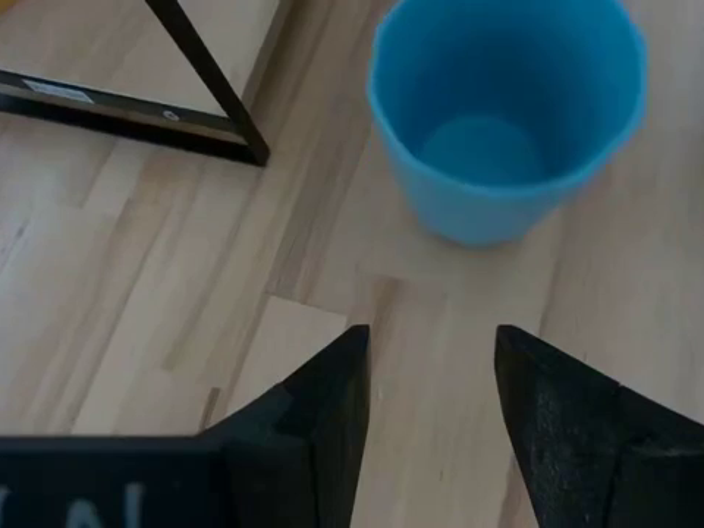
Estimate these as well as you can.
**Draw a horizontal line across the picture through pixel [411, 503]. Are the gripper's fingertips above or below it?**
above

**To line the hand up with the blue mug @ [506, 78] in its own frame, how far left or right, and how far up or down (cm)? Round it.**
4 to the right, 6 up

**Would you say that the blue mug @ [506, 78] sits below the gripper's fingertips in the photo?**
no

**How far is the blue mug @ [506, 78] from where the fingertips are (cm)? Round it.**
15

